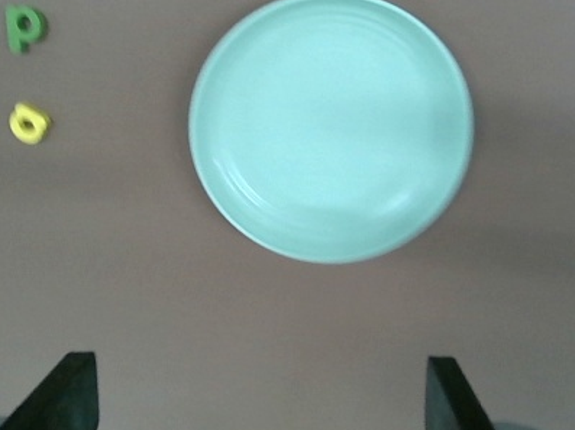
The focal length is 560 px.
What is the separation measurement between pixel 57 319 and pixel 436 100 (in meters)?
0.366

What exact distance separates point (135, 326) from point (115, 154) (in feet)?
0.512

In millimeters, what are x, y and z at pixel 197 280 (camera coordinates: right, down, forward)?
(-74, 53, 476)

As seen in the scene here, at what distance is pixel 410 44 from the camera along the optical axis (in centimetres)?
37.6

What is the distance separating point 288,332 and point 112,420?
0.193 metres

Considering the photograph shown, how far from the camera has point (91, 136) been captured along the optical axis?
43.0 centimetres

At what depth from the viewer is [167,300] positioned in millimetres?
485

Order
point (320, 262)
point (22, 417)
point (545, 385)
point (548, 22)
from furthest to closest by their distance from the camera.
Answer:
point (545, 385)
point (320, 262)
point (548, 22)
point (22, 417)

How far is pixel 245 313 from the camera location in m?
0.487

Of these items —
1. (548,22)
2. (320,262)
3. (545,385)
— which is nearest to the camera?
(548,22)

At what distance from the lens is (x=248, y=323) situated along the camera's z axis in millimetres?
491

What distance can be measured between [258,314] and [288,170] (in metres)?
0.136

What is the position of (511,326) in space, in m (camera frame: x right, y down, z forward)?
(0.192, 0.095, 0.481)

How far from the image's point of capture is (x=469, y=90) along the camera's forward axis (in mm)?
402

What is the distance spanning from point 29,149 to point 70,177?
1.45 inches

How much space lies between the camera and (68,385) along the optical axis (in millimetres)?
137

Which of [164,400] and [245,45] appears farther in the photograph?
[164,400]

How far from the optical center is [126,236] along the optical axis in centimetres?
46.3

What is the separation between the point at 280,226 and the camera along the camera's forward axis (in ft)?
1.442

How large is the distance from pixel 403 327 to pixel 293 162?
0.580 feet

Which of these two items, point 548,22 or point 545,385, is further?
point 545,385

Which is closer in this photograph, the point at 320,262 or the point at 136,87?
the point at 136,87

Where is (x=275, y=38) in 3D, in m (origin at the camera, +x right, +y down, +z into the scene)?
(-0.008, -0.124, 0.383)
